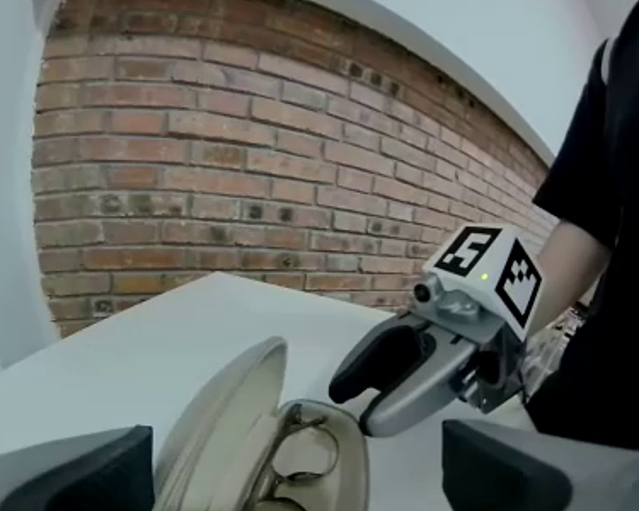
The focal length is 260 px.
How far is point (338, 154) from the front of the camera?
671 millimetres

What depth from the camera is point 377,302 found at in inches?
33.77

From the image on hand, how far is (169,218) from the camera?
1.704 feet

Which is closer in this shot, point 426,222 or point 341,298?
point 341,298

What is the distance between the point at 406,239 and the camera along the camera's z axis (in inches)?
33.40

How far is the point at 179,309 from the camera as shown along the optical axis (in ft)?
1.233

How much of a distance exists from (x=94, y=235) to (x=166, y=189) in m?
0.186

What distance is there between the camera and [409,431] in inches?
8.20

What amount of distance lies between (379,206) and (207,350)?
0.631m

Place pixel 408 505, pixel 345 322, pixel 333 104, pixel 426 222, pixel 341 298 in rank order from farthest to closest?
pixel 426 222, pixel 341 298, pixel 333 104, pixel 345 322, pixel 408 505

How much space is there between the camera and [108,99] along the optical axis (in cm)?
40.8

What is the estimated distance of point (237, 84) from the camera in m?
0.523

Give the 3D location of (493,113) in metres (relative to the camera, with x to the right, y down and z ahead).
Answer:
(0.709, -0.612, 0.926)

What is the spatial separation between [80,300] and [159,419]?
1.624 feet

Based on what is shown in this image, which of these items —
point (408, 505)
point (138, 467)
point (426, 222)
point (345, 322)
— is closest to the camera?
point (138, 467)

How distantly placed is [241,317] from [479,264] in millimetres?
335

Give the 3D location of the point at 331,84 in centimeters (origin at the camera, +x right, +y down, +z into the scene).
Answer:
(3.3, -43.8, 61.8)

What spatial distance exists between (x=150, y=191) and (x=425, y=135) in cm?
78.8

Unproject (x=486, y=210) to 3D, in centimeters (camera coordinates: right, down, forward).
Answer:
(72.2, -21.7, 103.6)

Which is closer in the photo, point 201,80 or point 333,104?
point 201,80

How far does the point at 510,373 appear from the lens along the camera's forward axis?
0.164m

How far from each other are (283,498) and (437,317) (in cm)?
18.1

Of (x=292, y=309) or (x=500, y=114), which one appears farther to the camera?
(x=500, y=114)
